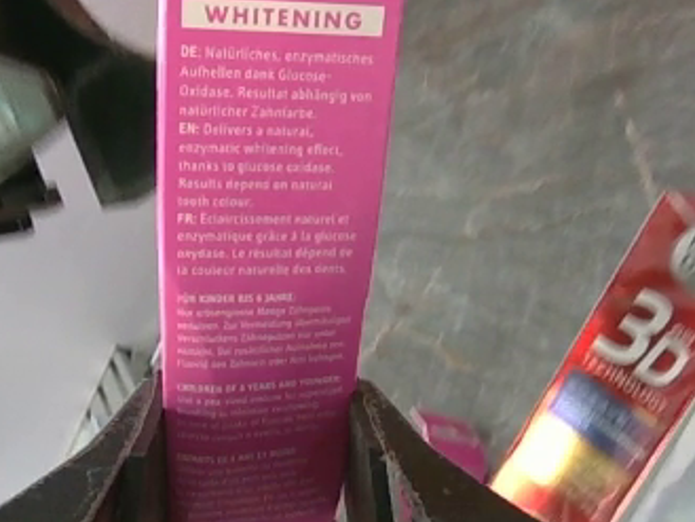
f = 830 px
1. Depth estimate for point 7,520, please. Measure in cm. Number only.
8.1
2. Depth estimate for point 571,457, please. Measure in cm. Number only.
31.0
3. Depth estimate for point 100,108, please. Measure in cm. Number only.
29.7
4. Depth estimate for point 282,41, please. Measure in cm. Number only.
10.7
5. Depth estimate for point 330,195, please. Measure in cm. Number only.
11.7
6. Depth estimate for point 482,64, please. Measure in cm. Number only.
48.7
